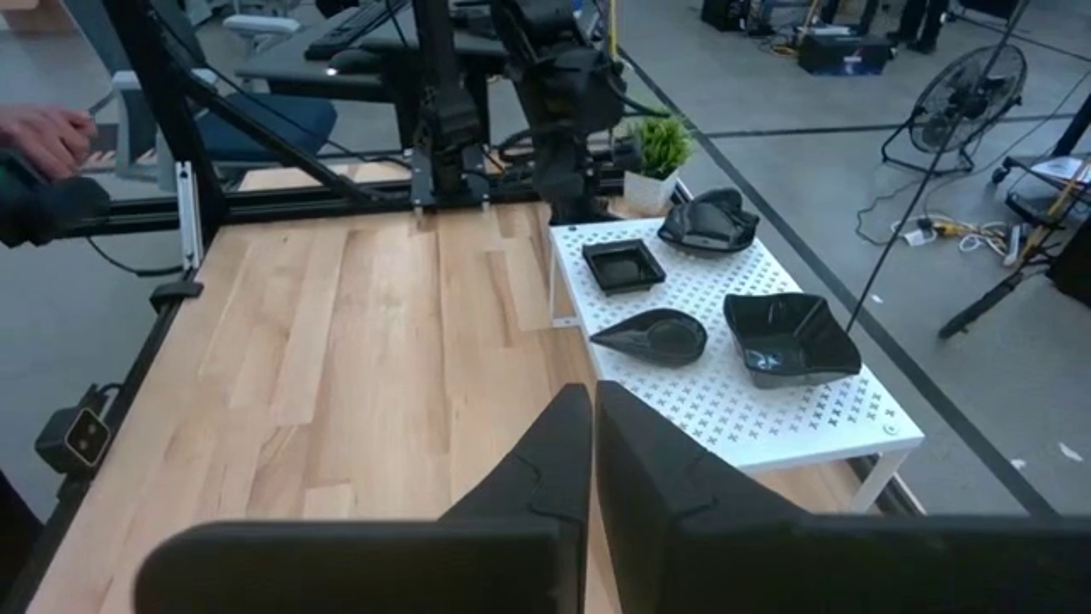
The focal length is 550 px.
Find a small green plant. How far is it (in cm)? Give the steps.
Position in the image: (660, 133)
Edges: (657, 119), (670, 173)
Span in pixels = √((670 − 657)² + (173 − 119)²) = 56 px
Physical span ≈ 8.2 cm
Distance = focal length × physical span ÷ span in pixels = 550 × 8.2 ÷ 56 = 80.5 cm
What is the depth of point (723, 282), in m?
0.531
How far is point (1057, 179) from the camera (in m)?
2.557
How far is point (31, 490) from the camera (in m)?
0.511
